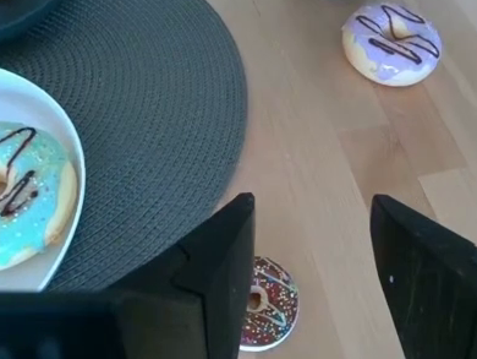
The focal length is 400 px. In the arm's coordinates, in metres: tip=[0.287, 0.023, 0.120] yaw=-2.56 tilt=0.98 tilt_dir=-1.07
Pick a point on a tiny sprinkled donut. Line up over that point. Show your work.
Tiny sprinkled donut: at (263, 300)
Where the gripper would land: (269, 320)
Gap right in the picture ≈ -0.003 m
Gap up in the picture ≈ 0.009 m
Picture right, in the arm's axes = (cos(yaw), sin(yaw)) = (cos(-2.56), sin(-2.56)) = (-0.836, -0.549)
Picture up, in the arm's axes = (-sin(yaw), cos(yaw)) = (0.549, -0.836)
Move = gap right × picture right + gap up × picture up = -0.003 × (-0.836, -0.549) + 0.009 × (0.549, -0.836) = (0.007, -0.006) m
Goal = tip + move = (0.287, 0.023) + (0.007, -0.006) = (0.294, 0.017) m
Length of the move = √(0.007² + (-0.006)²) = 0.009 m
Lined up before moving (within 0.02 m)? 0.009 < 0.02, so yes
